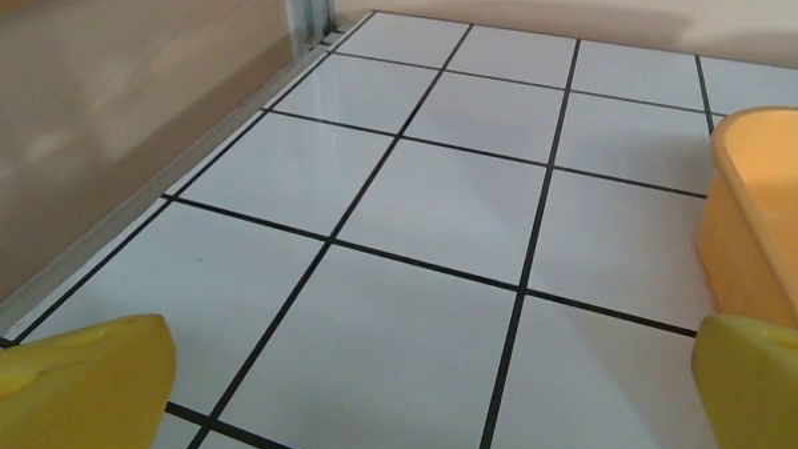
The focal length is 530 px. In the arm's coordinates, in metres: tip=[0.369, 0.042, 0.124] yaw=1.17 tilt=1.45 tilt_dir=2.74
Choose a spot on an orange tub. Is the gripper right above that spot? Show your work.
Orange tub: pixel (781, 215)
Spot straight below the gripper: below the picture
Gap right in the picture ≈ 0.191 m
Gap up in the picture ≈ 0.155 m
Picture right, in the arm's axes = (cos(yaw), sin(yaw)) = (cos(1.17), sin(1.17)) = (0.390, 0.921)
Picture up, in the arm's axes = (-sin(yaw), cos(yaw)) = (-0.921, 0.390)
Move = gap right * picture right + gap up * picture up = 0.191 * (0.390, 0.921) + 0.155 * (-0.921, 0.390) = (-0.068, 0.236) m
Goal = tip + move = (0.369, 0.042) + (-0.068, 0.236) = (0.301, 0.278) m
Distance to move = sqrt((-0.068)^2 + 0.236^2) = 0.246 m
Lined up (within 0.02 m)? 0.246 >= 0.02, so no
